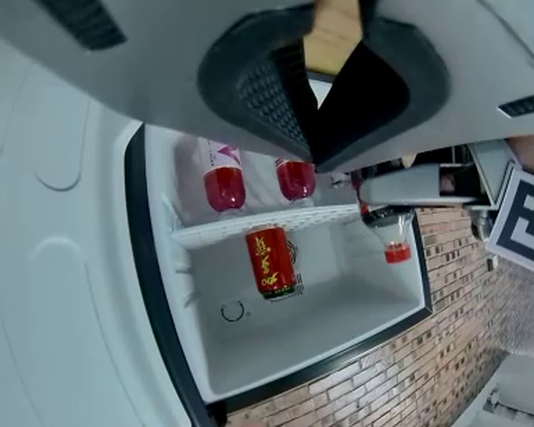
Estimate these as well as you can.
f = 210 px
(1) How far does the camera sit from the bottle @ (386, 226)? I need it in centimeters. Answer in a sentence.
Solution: The camera is 19.2 centimeters from the bottle @ (386, 226).
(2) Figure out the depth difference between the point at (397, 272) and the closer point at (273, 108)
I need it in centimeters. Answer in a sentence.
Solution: The point at (397, 272) sits 24.7 centimeters further back.
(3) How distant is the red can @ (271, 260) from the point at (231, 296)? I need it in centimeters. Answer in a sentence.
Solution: I get 15.0 centimeters.
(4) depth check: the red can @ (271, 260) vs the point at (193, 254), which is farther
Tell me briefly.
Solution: Farther: the point at (193, 254)
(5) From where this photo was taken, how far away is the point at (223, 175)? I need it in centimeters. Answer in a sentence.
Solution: The point at (223, 175) sits about 34.2 centimeters away.
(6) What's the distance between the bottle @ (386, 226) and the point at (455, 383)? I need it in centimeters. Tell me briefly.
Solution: Somewhere around 143.2 centimeters.
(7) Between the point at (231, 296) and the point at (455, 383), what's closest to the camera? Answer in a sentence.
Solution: The point at (231, 296) sits closer.
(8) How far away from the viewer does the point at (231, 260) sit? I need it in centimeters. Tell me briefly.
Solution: About 42.0 centimeters from the camera.
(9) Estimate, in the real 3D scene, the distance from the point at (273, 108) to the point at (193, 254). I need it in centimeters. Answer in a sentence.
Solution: It comes to 36.3 centimeters.
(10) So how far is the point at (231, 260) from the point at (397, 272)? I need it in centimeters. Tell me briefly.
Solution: Roughly 32.9 centimeters in a straight line.
